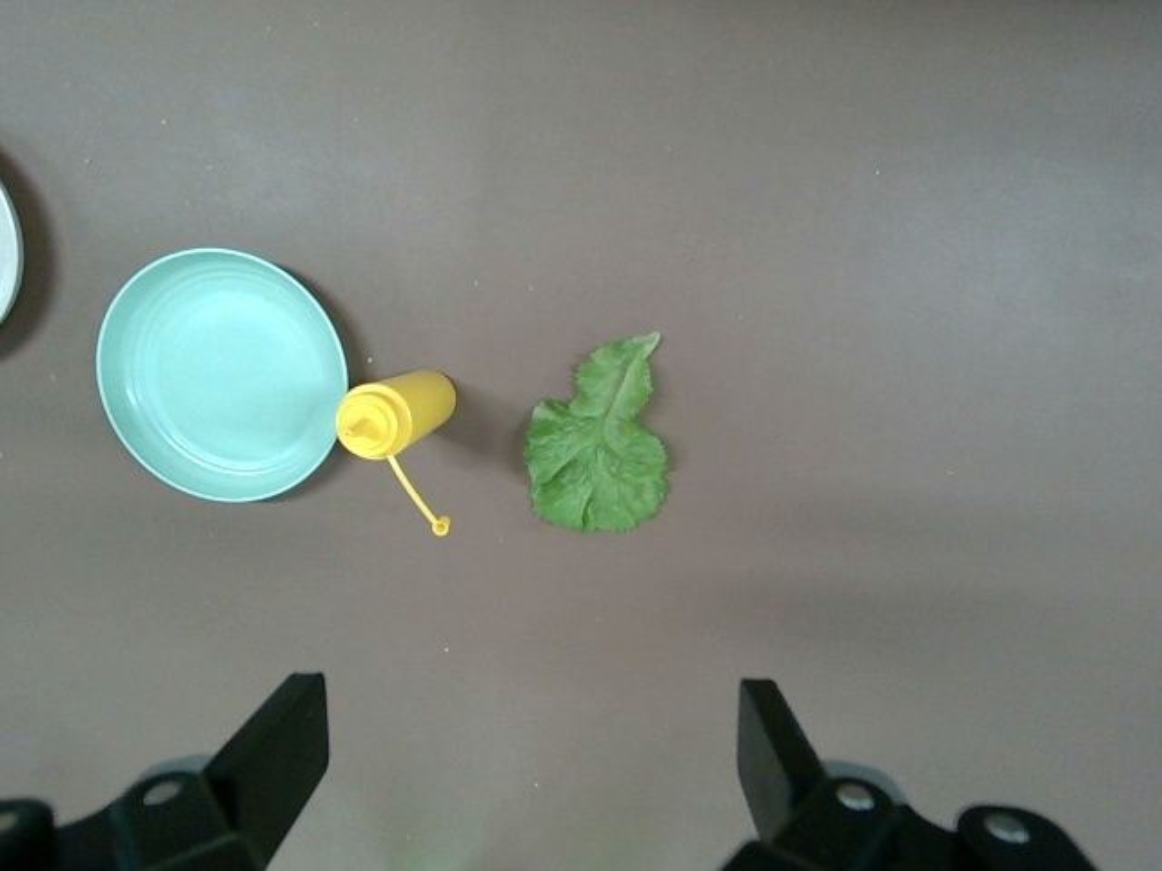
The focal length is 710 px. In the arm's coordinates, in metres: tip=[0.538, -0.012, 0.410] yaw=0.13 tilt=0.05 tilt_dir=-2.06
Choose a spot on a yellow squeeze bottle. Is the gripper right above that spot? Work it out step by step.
Yellow squeeze bottle: pixel (385, 416)
Spot straight below the gripper: (582, 433)
Offset right in the picture ≈ -0.114 m
Offset up in the picture ≈ 0.033 m
Picture right, in the arm's axes = (cos(yaw), sin(yaw)) = (cos(0.13), sin(0.13)) = (0.992, 0.130)
Picture up, in the arm's axes = (-sin(yaw), cos(yaw)) = (-0.130, 0.992)
Move = offset right × picture right + offset up × picture up = -0.114 × (0.992, 0.130) + 0.033 × (-0.130, 0.992) = (-0.117, 0.018) m
Target = tip + move = (0.538, -0.012) + (-0.117, 0.018) = (0.421, 0.006) m
Length of the move = √((-0.117)² + 0.018²) = 0.118 m
Lined up (within 0.02 m)? 0.118 ≥ 0.02, so no
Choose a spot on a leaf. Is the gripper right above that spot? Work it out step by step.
Leaf: pixel (594, 463)
Spot straight below the gripper: (582, 433)
Offset right in the picture ≈ 0.010 m
Offset up in the picture ≈ -0.024 m
Picture right, in the arm's axes = (cos(yaw), sin(yaw)) = (cos(0.13), sin(0.13)) = (0.992, 0.130)
Picture up, in the arm's axes = (-sin(yaw), cos(yaw)) = (-0.130, 0.992)
Move = offset right × picture right + offset up × picture up = 0.010 × (0.992, 0.130) + (-0.024) × (-0.130, 0.992) = (0.013, -0.023) m
Target = tip + move = (0.538, -0.012) + (0.013, -0.023) = (0.551, -0.035) m
Length of the move = √(0.013² + (-0.023)²) = 0.026 m
Lined up (within 0.02 m)? 0.026 ≥ 0.02, so no
